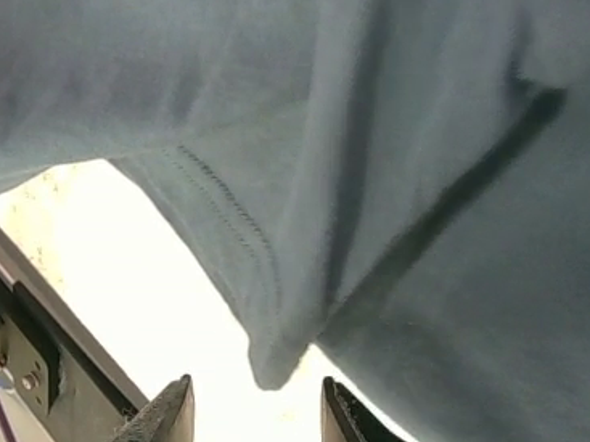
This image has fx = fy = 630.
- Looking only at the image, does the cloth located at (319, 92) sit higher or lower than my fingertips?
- The cloth located at (319, 92) is higher in the image.
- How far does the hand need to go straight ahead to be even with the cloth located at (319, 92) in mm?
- 37 millimetres forward.
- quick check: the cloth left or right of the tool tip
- Right, no doubt.
